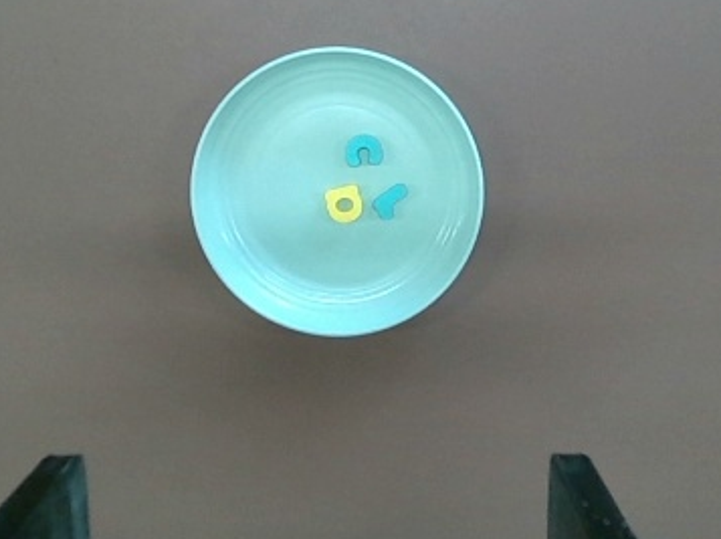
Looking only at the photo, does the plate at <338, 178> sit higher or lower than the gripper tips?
higher

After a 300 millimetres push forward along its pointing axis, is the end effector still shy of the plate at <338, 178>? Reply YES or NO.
YES

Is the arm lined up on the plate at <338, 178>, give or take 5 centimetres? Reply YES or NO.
YES

